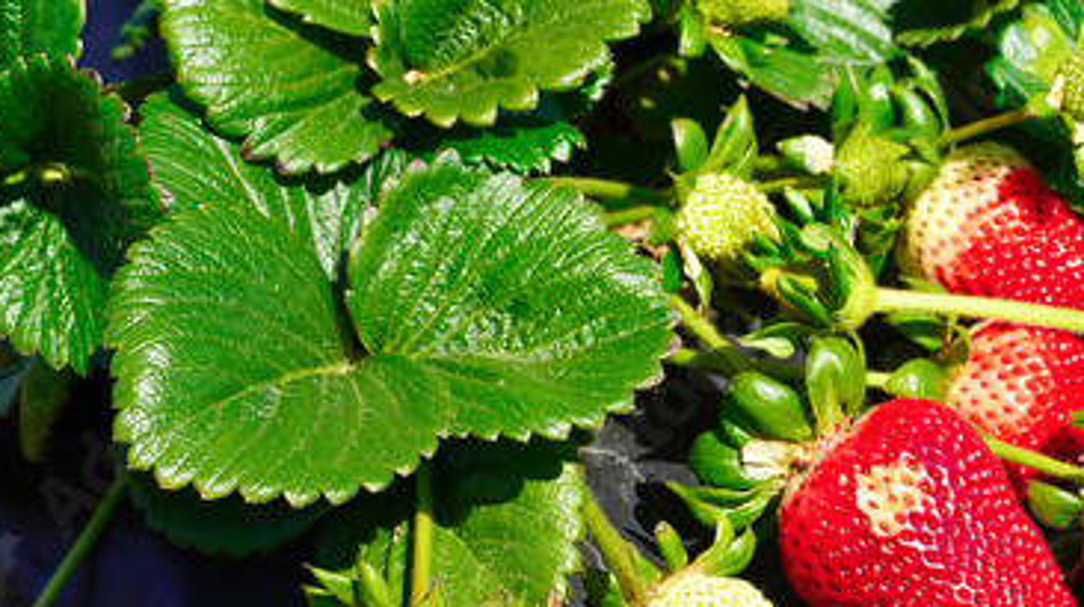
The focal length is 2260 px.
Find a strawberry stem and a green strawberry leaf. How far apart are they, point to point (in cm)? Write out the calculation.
Strawberry stem: pixel (1026, 315), depth ≈ 37.0 cm
Green strawberry leaf: pixel (377, 344), depth ≈ 35.0 cm
Difference across the image ≈ 10.4 cm
Depth difference = 37.0 − 35.0 = 2.0 cm
Total distance = √(difference across the image² + depth difference²) = √(10.4² + 2.0²) = 10.6 cm
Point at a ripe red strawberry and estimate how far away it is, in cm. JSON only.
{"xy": [922, 540], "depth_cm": 34.5}
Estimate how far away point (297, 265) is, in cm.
35.3
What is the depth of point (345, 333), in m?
0.35
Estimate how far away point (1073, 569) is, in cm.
36.3
